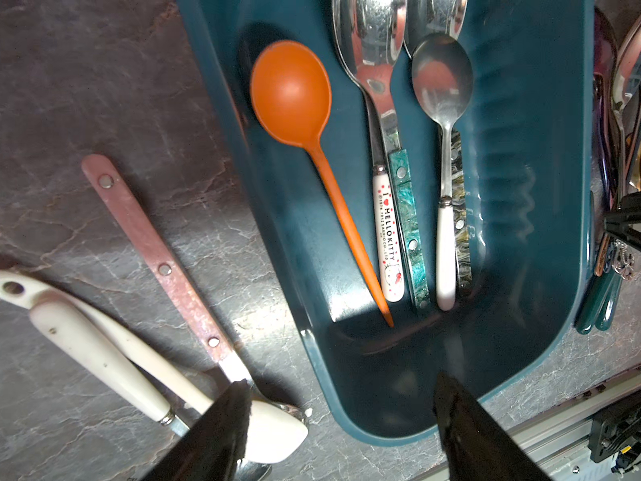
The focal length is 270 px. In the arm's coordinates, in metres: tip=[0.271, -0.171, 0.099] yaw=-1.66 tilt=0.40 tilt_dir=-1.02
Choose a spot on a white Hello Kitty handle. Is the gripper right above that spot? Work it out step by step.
White Hello Kitty handle: at (389, 233)
Spot straight below the gripper: (327, 354)
Error right in the image ≈ 0.055 m
Error up in the image ≈ 0.034 m
Image right, in the arm's axes = (cos(yaw), sin(yaw)) = (cos(-1.66), sin(-1.66)) = (-0.089, -0.996)
Image up, in the arm's axes = (-sin(yaw), cos(yaw)) = (0.996, -0.089)
Move = error right × image right + error up × image up = 0.055 × (-0.089, -0.996) + 0.034 × (0.996, -0.089) = (0.029, -0.058) m
Goal = tip + move = (0.271, -0.171) + (0.029, -0.058) = (0.300, -0.229) m
Length of the move = √(0.029² + (-0.058)²) = 0.065 m
Lined up (within 0.02 m)? 0.065 ≥ 0.02, so no
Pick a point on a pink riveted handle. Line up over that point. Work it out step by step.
Pink riveted handle: at (158, 257)
Spot straight below the gripper: (327, 354)
Error right in the image ≈ -0.073 m
Error up in the image ≈ 0.032 m
Image right, in the arm's axes = (cos(yaw), sin(yaw)) = (cos(-1.66), sin(-1.66)) = (-0.089, -0.996)
Image up, in the arm's axes = (-sin(yaw), cos(yaw)) = (0.996, -0.089)
Move = error right × image right + error up × image up = -0.073 × (-0.089, -0.996) + 0.032 × (0.996, -0.089) = (0.038, 0.070) m
Goal = tip + move = (0.271, -0.171) + (0.038, 0.070) = (0.309, -0.101) m
Length of the move = √(0.038² + 0.070²) = 0.080 m
Lined up already (within 0.02 m)? 0.080 ≥ 0.02, so no
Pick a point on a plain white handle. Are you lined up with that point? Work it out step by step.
Plain white handle: at (446, 166)
Spot straight below the gripper: (327, 354)
Error right in the image ≈ 0.093 m
Error up in the image ≈ 0.074 m
Image right, in the arm's axes = (cos(yaw), sin(yaw)) = (cos(-1.66), sin(-1.66)) = (-0.089, -0.996)
Image up, in the arm's axes = (-sin(yaw), cos(yaw)) = (0.996, -0.089)
Move = error right × image right + error up × image up = 0.093 × (-0.089, -0.996) + 0.074 × (0.996, -0.089) = (0.065, -0.099) m
Goal = tip + move = (0.271, -0.171) + (0.065, -0.099) = (0.336, -0.270) m
Length of the move = √(0.065² + (-0.099)²) = 0.118 m
Lined up (within 0.02 m)? 0.118 ≥ 0.02, so no
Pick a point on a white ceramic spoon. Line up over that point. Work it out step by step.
White ceramic spoon: at (99, 333)
Spot straight below the gripper: (327, 354)
Error right in the image ≈ -0.103 m
Error up in the image ≈ -0.002 m
Image right, in the arm's axes = (cos(yaw), sin(yaw)) = (cos(-1.66), sin(-1.66)) = (-0.089, -0.996)
Image up, in the arm's axes = (-sin(yaw), cos(yaw)) = (0.996, -0.089)
Move = error right × image right + error up × image up = -0.103 × (-0.089, -0.996) + (-0.002) × (0.996, -0.089) = (0.007, 0.103) m
Goal = tip + move = (0.271, -0.171) + (0.007, 0.103) = (0.278, -0.068) m
Length of the move = √(0.007² + 0.103²) = 0.103 m
Lined up already (within 0.02 m)? 0.103 ≥ 0.02, so no
